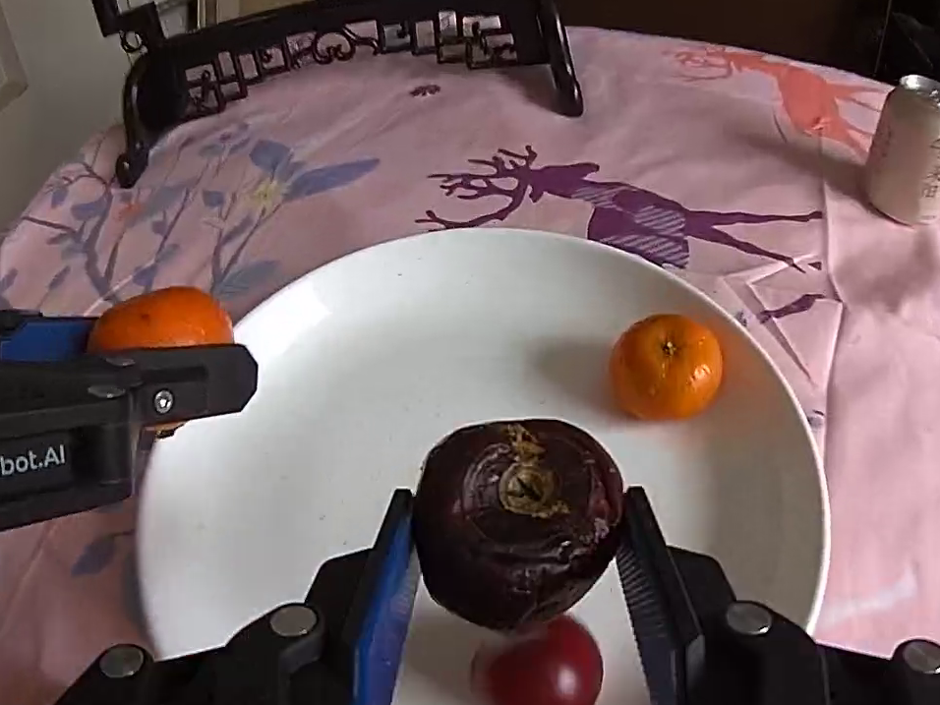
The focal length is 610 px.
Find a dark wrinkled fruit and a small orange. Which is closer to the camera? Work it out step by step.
Dark wrinkled fruit: pixel (518, 502), depth ≈ 10.9 cm
Small orange: pixel (666, 365), depth ≈ 22.3 cm
Depths: 10.9 < 22.3
Answer: dark wrinkled fruit
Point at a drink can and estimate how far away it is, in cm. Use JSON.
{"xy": [922, 130], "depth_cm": 29.4}
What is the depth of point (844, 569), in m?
0.201
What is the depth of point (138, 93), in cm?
39.8
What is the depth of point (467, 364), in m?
0.267
